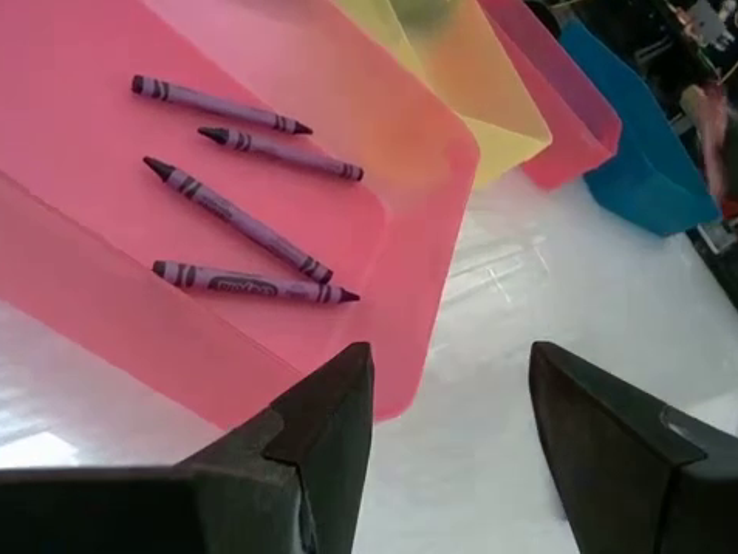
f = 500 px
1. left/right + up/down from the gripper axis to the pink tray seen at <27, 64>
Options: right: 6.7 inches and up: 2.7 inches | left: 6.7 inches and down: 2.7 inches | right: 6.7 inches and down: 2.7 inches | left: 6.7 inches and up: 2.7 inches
left: 6.7 inches and up: 2.7 inches
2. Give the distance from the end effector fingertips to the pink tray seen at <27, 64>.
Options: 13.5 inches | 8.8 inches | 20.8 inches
8.8 inches
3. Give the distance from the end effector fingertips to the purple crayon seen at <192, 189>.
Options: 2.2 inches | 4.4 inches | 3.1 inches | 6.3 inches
6.3 inches
